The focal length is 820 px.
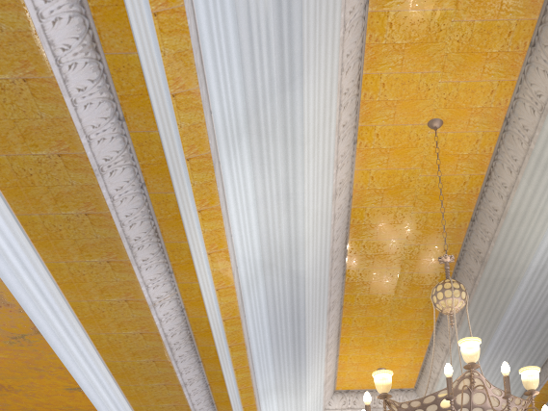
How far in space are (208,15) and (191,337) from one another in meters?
2.29

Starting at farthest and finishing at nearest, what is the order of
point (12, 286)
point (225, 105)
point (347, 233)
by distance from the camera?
point (347, 233), point (225, 105), point (12, 286)

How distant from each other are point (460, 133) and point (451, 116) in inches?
7.0

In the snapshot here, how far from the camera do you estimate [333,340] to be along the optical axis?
25.4ft

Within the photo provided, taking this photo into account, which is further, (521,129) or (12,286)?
(521,129)

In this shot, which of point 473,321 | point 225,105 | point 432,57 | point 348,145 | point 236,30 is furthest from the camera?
point 473,321

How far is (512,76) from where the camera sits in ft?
16.4

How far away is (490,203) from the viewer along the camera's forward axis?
5848 millimetres

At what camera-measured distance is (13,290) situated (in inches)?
137

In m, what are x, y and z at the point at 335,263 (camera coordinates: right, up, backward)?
(0.47, -0.44, -6.44)

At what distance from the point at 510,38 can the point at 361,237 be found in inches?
81.2

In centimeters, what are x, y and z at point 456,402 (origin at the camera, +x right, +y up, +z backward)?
(91, -96, -401)

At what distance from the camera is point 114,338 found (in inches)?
204

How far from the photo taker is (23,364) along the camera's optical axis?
4.11 metres

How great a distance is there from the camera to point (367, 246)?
6511 mm

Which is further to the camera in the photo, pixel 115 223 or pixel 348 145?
pixel 348 145

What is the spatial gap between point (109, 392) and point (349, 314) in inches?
128

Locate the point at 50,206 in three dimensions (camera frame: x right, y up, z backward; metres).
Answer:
(-1.03, -0.02, -3.96)

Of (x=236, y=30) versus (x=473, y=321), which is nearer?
(x=236, y=30)

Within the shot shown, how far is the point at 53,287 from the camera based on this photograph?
373cm

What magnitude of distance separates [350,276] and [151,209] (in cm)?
305

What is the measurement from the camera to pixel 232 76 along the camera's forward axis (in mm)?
4145

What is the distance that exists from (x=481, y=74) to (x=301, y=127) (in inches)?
45.1
